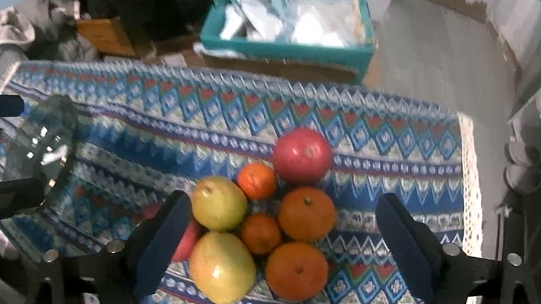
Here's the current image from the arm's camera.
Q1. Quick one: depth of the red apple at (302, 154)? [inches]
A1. 11.1 inches

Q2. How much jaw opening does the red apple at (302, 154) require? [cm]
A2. 7.1 centimeters

